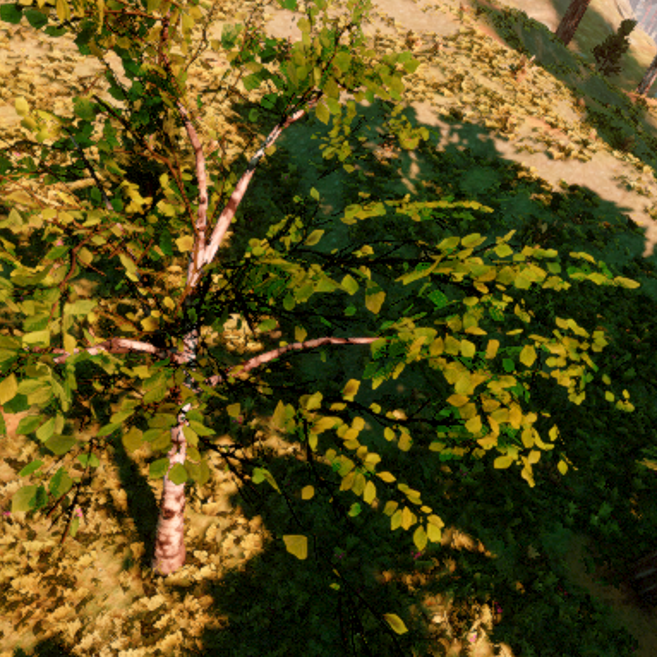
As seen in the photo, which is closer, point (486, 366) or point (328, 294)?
point (486, 366)

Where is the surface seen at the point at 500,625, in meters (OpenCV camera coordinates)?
(2.35, 4.06, 7.06)

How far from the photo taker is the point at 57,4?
8.53 feet

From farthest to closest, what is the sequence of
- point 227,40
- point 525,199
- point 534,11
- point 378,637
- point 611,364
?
1. point 534,11
2. point 525,199
3. point 611,364
4. point 378,637
5. point 227,40

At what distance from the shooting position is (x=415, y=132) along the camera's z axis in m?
6.18

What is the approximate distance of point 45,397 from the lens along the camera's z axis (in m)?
2.28

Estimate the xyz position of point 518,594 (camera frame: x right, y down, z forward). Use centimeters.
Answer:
(272, 379, 736)

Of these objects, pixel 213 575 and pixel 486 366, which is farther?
pixel 213 575

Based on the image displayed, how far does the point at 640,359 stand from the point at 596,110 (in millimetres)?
15458

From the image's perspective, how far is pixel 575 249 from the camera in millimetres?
13129

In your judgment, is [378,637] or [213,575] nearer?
[378,637]

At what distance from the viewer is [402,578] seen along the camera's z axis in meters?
7.56

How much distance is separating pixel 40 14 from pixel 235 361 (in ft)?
21.8

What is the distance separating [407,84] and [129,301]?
1007cm

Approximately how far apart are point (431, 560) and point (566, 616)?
6.63ft

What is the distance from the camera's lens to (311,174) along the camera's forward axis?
45.8 feet

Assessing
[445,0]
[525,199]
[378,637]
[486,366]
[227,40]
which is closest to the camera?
[486,366]

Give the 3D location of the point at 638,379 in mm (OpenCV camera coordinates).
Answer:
(6433, 1088, 10806)

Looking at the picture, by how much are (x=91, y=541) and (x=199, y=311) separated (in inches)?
174

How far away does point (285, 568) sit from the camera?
751 centimetres

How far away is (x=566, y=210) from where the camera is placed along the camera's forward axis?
1370 centimetres

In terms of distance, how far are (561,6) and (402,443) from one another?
43188 millimetres

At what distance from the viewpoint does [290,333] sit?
35.3 ft
